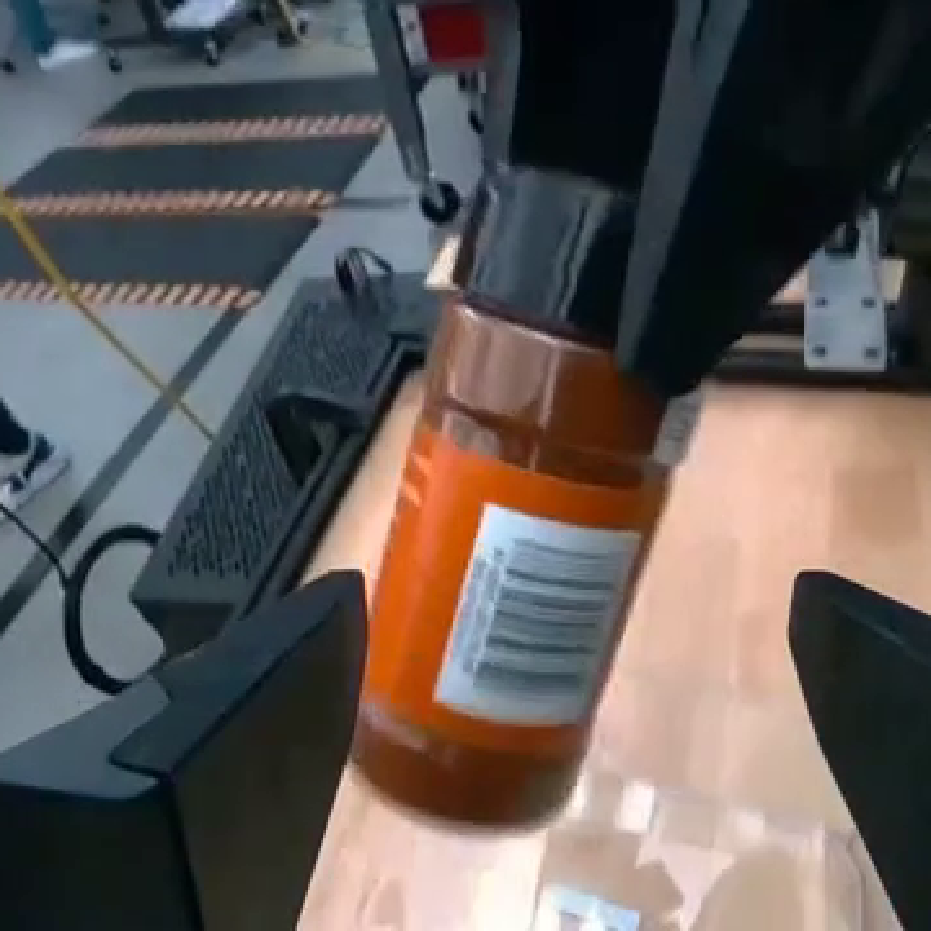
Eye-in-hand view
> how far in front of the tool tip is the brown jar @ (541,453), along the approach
Approx. 0.7 inches.
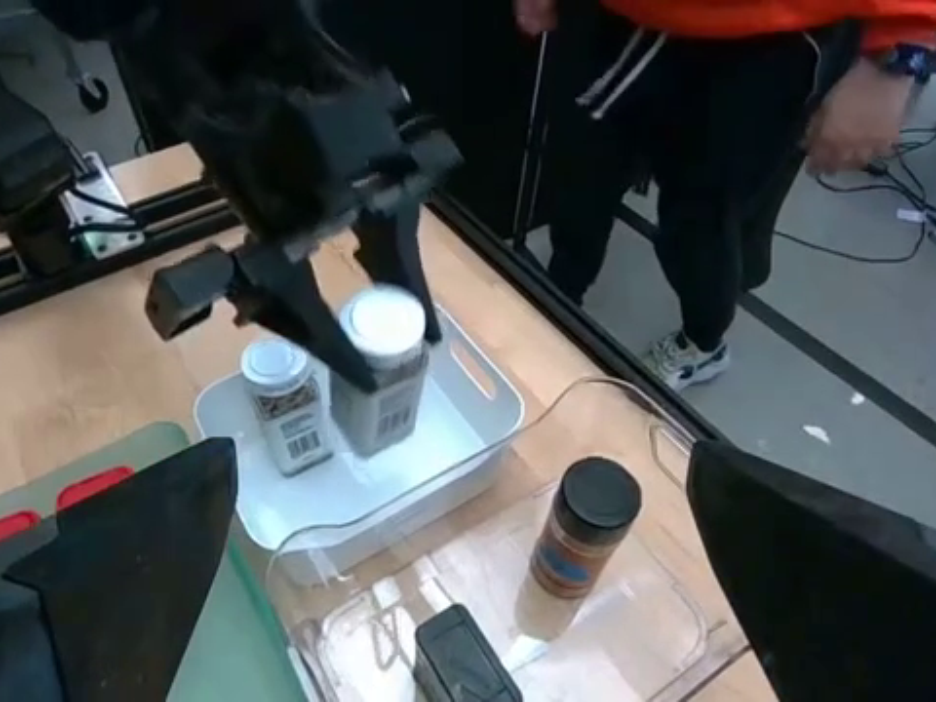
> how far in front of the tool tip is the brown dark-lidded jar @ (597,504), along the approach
Approx. 7.9 inches.
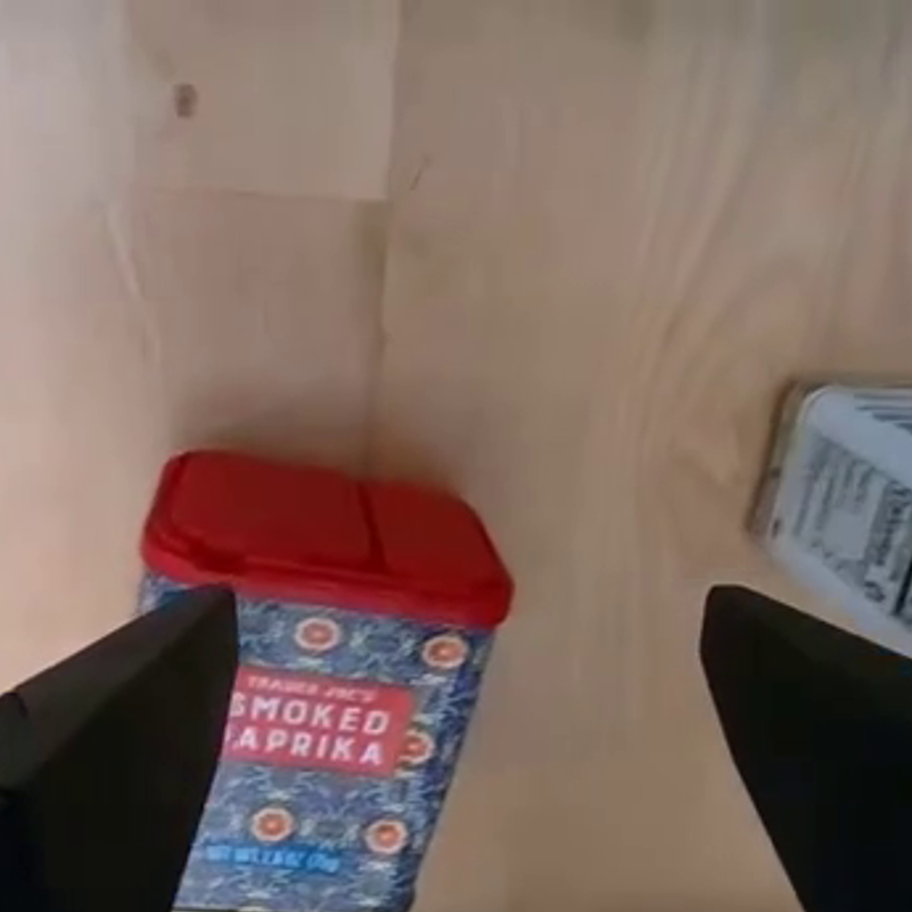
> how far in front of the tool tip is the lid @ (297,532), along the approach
Approx. 1.7 inches.
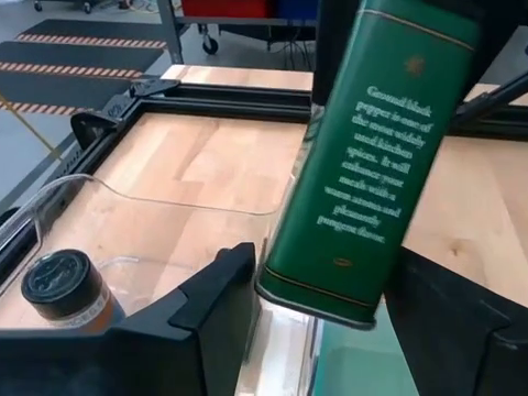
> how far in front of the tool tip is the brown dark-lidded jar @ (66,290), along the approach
Approx. 4.1 inches.
